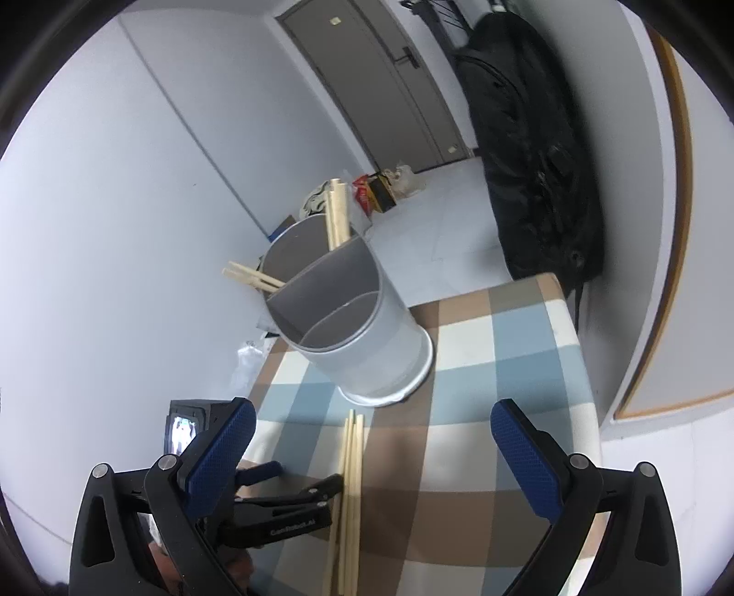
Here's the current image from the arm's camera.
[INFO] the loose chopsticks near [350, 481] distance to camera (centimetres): 24
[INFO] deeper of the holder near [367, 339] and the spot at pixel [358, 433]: spot at pixel [358, 433]
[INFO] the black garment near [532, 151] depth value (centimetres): 24
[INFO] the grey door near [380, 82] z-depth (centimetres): 172
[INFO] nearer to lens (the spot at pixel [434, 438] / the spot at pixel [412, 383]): spot at pixel [434, 438]
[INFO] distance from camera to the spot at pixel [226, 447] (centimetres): 8
